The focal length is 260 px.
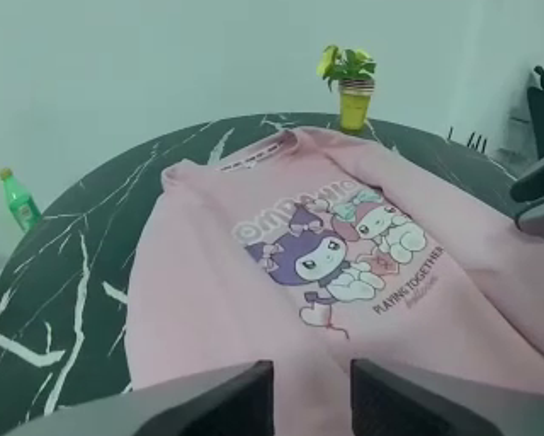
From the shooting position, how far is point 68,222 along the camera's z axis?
284 millimetres

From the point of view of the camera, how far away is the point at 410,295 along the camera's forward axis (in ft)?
0.560

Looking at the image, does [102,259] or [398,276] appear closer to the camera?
[398,276]

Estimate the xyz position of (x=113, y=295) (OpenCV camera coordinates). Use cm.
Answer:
(-13.4, 6.2, 19.4)

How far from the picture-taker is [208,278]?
17.6 cm

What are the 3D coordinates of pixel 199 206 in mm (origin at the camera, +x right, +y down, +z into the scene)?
(-73, -11, 257)

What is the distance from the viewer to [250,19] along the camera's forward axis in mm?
679

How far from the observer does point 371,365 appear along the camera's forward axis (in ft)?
0.260

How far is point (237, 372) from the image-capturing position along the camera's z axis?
0.085 meters

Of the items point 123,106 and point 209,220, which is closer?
point 209,220

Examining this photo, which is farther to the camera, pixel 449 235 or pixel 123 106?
pixel 123 106

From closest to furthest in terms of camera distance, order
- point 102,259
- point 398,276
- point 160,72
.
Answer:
point 398,276 < point 102,259 < point 160,72

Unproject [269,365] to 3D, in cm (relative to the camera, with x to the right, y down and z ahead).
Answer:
(-0.2, 5.7, 9.1)

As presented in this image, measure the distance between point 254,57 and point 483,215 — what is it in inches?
30.83

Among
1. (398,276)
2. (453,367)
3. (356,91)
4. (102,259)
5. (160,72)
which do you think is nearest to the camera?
(453,367)

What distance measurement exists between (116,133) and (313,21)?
718mm

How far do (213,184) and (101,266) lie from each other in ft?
0.498

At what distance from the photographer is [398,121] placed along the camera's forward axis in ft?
3.291

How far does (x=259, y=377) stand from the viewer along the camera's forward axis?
0.270ft

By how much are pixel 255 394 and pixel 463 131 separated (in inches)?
58.56

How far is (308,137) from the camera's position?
0.376 m

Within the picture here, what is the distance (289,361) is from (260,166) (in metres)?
0.268

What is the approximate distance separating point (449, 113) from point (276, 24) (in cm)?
92.3
